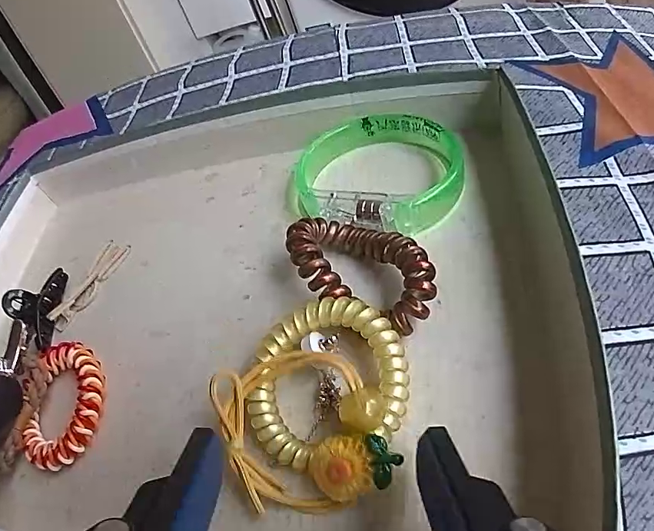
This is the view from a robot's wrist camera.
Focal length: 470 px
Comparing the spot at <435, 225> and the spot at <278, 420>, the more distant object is the spot at <435, 225>.
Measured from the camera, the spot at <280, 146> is 242 mm away.
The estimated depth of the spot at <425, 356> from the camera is 155 mm.
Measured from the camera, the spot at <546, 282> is 148 mm away.
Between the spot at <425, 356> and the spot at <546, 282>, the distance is 49 mm.
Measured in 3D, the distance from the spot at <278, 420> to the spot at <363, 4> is 1154 mm.
